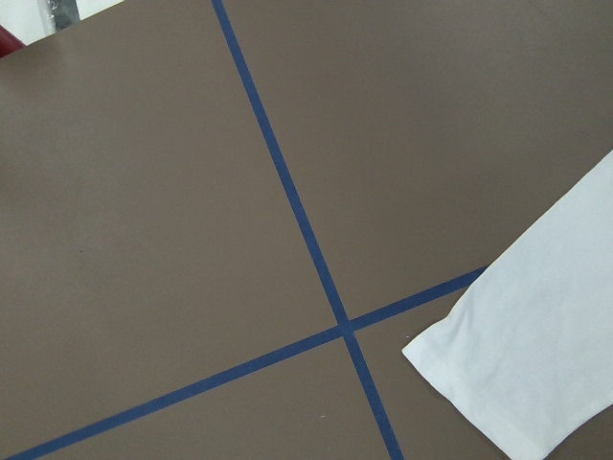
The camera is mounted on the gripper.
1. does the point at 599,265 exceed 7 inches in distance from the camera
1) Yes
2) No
1) Yes
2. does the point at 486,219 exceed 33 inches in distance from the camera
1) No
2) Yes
1) No
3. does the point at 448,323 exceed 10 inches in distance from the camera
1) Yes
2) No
1) Yes
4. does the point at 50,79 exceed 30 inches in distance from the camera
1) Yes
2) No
2) No
